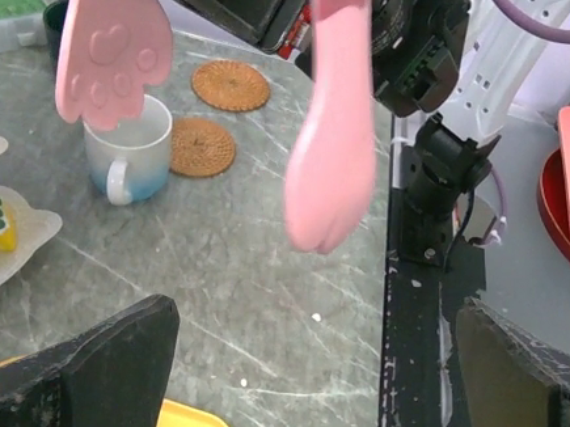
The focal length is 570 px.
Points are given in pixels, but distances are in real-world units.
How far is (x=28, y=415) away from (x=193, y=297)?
509 mm

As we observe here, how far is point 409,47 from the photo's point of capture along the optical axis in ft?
1.022

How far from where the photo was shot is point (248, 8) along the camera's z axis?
0.186 metres

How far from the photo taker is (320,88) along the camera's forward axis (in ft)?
0.408

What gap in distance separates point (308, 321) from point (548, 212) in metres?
0.379

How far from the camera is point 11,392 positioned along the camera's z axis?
0.279 feet

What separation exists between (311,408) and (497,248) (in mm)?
334

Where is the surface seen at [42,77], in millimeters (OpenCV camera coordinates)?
(-302, -169, 746)

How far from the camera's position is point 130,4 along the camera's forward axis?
0.556ft

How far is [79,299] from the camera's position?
56.1 centimetres

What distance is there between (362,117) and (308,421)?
449 mm

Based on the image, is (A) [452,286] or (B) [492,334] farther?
(A) [452,286]

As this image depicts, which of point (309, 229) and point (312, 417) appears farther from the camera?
point (312, 417)

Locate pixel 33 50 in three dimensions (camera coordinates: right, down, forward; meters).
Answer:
(-0.325, -0.212, 0.775)

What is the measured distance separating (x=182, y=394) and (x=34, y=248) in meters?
0.204

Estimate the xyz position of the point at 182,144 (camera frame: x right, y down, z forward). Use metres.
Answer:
(-0.123, -0.084, 0.714)

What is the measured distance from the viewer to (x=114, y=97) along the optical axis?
182 millimetres

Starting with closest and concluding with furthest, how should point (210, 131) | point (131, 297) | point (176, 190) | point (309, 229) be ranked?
point (309, 229), point (131, 297), point (176, 190), point (210, 131)

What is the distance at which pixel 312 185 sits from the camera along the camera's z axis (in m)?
0.130

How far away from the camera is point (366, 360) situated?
1.879 feet

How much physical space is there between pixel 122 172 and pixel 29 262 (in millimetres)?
129

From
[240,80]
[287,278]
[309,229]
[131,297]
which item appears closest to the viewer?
[309,229]

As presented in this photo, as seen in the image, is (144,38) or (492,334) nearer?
(492,334)
